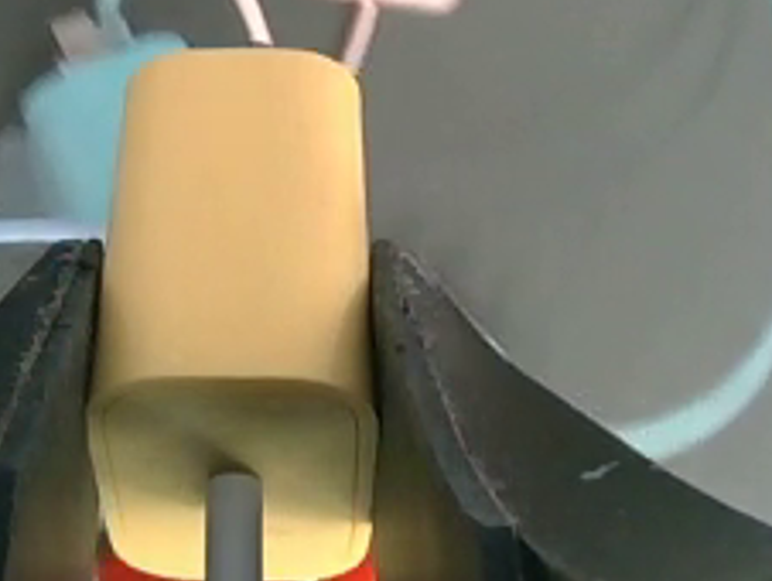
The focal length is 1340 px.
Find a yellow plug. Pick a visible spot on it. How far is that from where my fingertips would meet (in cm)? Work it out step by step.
Where the fingertips would meet: at (234, 277), depth ≈ 14.9 cm
Yellow plug: at (233, 281), depth ≈ 12.5 cm
Forward = object depth − fingertip depth = 12.5 − 14.9 = -2.4 cm
Right of the fingertips ≈ 0.0 cm
Down from the fingertips ≈ -0.3 cm
Straight-line distance = √(forward² + right² + down²) = √((-2.4)² + 0.0² + (-0.3)²) = 2.4 cm
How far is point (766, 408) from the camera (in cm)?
29.3
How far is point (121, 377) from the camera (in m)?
0.122
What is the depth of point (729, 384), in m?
0.288
